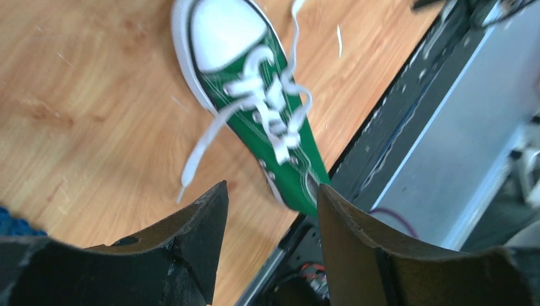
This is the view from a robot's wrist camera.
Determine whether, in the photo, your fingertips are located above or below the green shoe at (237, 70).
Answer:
below
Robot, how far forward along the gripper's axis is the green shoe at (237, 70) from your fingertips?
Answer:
11.2 centimetres
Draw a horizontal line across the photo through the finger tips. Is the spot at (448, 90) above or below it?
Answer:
above
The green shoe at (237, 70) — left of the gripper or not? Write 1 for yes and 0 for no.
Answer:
1
